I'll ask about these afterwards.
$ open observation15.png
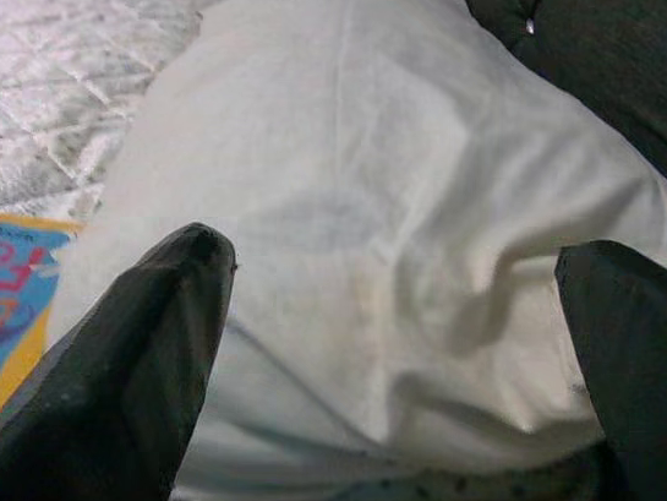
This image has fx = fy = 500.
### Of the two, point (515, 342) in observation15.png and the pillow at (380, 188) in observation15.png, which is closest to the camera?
point (515, 342) in observation15.png

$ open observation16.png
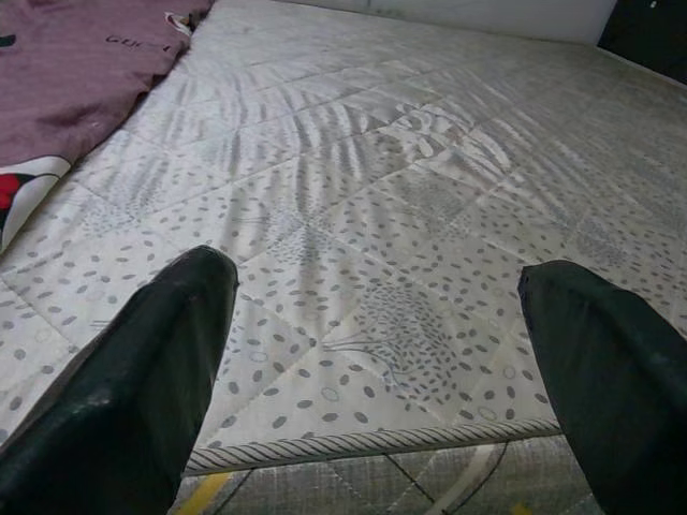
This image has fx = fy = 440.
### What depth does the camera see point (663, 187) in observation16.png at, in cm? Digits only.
59.6

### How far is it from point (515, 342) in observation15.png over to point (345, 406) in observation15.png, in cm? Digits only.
6.8

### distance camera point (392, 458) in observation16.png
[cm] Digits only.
23.8

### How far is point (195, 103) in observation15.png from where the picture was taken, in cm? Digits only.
30.7

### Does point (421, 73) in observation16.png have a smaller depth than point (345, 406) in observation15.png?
No.

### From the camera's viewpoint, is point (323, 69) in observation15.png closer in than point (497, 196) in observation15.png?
No.

